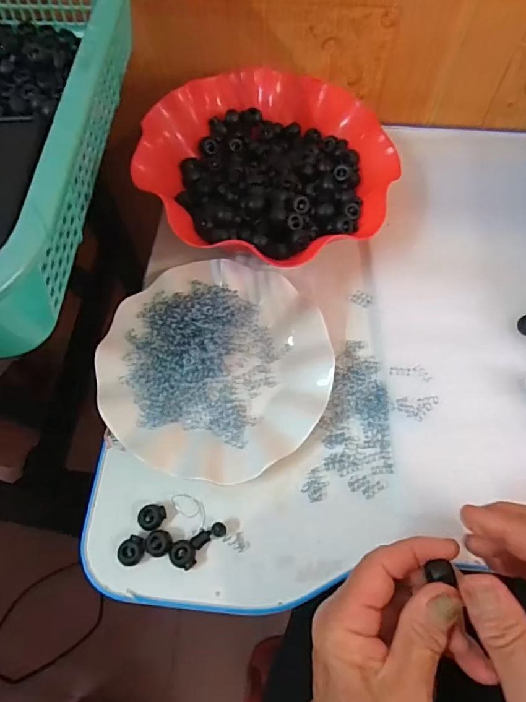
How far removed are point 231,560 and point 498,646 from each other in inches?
6.90

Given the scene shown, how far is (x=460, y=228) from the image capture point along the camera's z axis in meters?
0.455

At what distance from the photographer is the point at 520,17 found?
0.418m

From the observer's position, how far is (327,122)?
0.477m

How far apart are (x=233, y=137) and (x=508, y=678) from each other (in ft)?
1.533

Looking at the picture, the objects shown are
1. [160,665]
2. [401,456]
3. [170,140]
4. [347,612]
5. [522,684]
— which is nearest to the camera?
[522,684]

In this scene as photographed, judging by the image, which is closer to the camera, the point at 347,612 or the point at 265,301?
the point at 347,612

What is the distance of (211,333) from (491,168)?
34.4cm

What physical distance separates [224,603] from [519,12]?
1.784ft

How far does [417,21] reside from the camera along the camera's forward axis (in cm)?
42.9

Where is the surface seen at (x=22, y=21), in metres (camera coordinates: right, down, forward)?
(-0.215, -0.294, 0.419)

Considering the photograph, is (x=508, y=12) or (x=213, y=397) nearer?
(x=213, y=397)

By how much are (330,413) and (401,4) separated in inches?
14.45

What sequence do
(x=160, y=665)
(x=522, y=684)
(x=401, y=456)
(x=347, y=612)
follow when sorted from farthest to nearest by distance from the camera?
(x=160, y=665)
(x=401, y=456)
(x=347, y=612)
(x=522, y=684)

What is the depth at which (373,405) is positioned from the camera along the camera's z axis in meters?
0.374

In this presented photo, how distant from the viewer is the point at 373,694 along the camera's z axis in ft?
0.750

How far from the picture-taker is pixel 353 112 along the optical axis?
0.453 m

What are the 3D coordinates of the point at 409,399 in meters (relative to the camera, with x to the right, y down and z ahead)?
(0.115, 0.038, 0.367)

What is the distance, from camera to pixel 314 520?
0.342m

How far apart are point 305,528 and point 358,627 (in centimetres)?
10.3

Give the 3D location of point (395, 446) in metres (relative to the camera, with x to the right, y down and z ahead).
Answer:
(0.101, 0.073, 0.360)

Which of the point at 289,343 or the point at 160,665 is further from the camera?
the point at 160,665

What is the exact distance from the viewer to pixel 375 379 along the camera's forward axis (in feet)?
1.257
